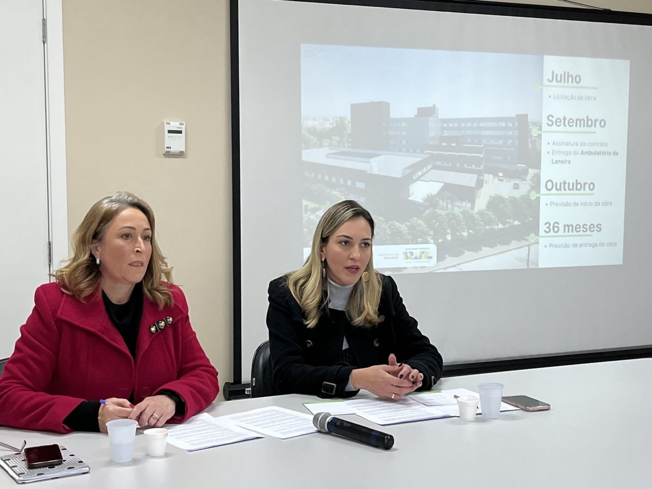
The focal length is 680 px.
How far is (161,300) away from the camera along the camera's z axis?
6.75 feet

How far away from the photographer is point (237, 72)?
369cm

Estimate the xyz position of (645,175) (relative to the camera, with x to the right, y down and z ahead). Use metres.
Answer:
(2.13, -0.46, 4.56)

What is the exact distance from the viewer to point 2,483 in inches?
55.1

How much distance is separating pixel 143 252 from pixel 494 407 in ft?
3.60

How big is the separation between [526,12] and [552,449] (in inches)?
131

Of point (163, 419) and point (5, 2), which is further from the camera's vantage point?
point (5, 2)

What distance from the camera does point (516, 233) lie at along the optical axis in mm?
4359

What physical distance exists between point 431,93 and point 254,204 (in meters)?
1.28

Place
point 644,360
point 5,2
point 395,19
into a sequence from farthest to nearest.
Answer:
point 395,19, point 5,2, point 644,360

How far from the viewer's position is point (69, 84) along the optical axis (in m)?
3.45

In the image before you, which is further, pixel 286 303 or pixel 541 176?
pixel 541 176

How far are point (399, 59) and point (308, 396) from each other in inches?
99.2

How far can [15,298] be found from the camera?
3.30 m

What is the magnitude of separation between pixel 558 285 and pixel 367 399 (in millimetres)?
2736

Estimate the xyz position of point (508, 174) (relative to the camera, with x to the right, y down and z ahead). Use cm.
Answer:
(115, -44, 430)

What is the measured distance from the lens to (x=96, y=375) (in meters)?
1.97

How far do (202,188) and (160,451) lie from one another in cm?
233

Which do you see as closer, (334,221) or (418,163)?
(334,221)

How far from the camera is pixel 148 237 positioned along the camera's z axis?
2080mm

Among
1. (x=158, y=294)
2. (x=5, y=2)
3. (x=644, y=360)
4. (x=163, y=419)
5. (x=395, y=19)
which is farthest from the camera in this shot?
(x=395, y=19)

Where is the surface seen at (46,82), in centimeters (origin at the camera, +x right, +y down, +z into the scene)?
(-139, -81, 339)

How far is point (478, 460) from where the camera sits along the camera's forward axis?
5.11 feet
